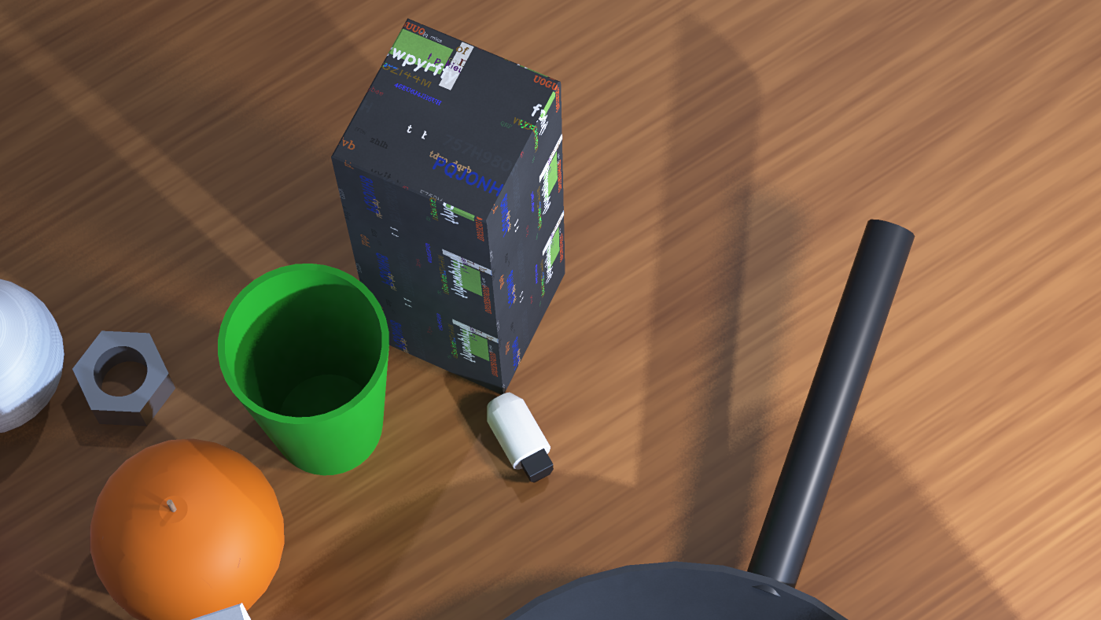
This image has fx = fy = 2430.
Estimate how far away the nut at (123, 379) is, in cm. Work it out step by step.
Actual size ≈ 4.8 cm
Edge pixels: (101, 331), (146, 426)
Size in pixels = √((146 - 101)² + (426 - 331)²) = 105 px
Depth = focal length × actual size / size in pixels = 2430 × 4.8 / 105 = 111.1 cm
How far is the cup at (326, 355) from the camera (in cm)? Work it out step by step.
Actual size ≈ 7.0 cm
Edge pixels: (252, 416), (382, 311)
Size in pixels = √((382 - 252)² + (416 - 311)²) = 167 px
Depth = focal length × actual size / size in pixels = 2430 × 7.0 / 167 = 101.9 cm
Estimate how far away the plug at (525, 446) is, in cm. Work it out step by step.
Actual size ≈ 4.2 cm
Edge pixels: (497, 397), (543, 476)
Size in pixels = √((543 - 497)² + (476 - 397)²) = 91 px
Depth = focal length × actual size / size in pixels = 2430 × 4.2 / 91 = 112.2 cm
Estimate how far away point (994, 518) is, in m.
1.102
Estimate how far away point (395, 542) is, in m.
1.102
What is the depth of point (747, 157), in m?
1.170
